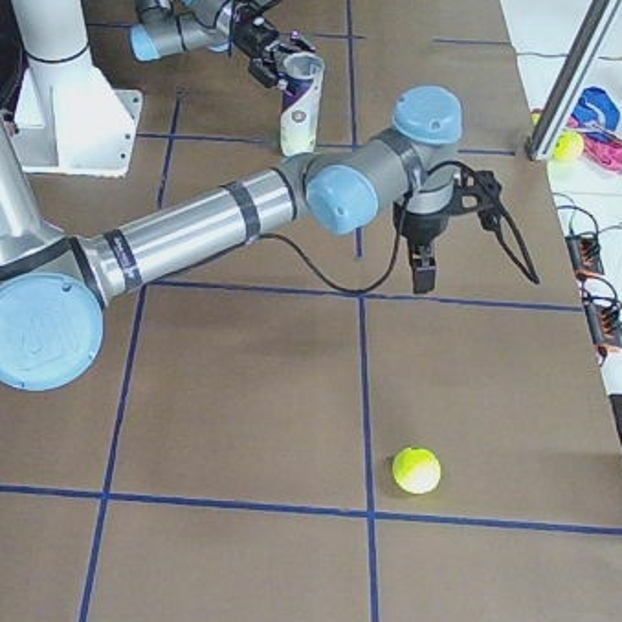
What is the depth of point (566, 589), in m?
0.945
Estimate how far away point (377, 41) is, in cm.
169.5
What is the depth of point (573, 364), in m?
1.153
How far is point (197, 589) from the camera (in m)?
0.948
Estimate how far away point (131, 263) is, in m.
0.796
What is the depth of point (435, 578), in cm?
95.5
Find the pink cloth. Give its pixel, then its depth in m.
(611, 155), 1.574 m
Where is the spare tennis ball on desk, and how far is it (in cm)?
(569, 147), 155.0 cm
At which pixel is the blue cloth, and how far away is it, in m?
(595, 105), 1.687 m
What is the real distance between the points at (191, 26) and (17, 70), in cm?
36.8
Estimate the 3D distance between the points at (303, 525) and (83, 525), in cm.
32.5
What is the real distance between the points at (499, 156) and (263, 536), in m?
0.959
